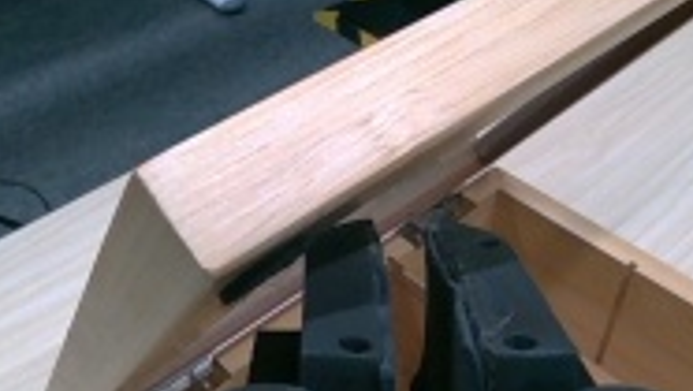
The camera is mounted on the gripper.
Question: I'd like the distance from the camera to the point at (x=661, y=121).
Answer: 0.538 metres.

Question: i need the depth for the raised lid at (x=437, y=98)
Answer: 0.096 metres.

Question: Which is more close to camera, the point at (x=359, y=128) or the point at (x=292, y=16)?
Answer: The point at (x=359, y=128).

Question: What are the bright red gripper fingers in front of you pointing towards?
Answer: The gripper fingers are black, not red.

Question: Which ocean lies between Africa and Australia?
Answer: The Indian Ocean

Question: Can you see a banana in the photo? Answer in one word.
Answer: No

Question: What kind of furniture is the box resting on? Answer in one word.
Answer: Table

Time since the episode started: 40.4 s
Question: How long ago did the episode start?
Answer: 40.4 seconds ago

